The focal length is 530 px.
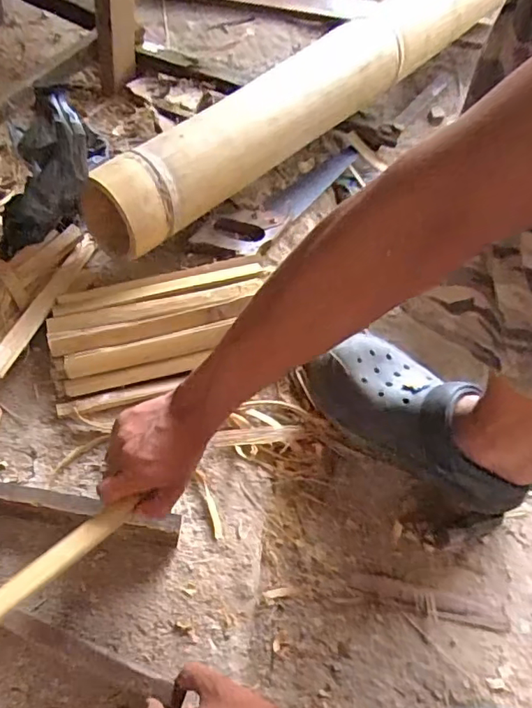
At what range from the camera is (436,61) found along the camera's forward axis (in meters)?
1.116

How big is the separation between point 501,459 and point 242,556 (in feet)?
0.921

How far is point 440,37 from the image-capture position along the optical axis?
1.067 m

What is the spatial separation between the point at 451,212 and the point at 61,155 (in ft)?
1.406

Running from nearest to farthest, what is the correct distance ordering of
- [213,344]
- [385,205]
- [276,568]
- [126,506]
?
[385,205] < [126,506] < [276,568] < [213,344]

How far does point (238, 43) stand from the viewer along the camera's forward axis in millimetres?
1079

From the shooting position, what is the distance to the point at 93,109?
90.6 centimetres

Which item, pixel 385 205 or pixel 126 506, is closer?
pixel 385 205

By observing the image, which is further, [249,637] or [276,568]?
[276,568]

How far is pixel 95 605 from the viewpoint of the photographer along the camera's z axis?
0.492 metres

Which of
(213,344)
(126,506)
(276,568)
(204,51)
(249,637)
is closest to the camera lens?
(126,506)

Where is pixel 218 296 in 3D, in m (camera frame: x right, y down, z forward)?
(-0.069, -0.065, 0.681)

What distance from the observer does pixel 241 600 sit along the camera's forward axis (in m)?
0.535

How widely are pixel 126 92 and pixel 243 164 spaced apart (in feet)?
1.088

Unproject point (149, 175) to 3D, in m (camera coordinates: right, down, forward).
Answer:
(-0.149, -0.208, 0.650)

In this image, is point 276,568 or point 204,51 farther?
point 204,51

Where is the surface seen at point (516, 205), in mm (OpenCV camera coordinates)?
(130, -76, 343)

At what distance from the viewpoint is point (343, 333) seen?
16.09 inches

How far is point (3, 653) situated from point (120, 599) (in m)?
0.129

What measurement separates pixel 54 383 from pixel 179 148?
1.081ft

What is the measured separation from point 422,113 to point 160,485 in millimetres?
898

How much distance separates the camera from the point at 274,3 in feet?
3.806

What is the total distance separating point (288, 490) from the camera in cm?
62.3
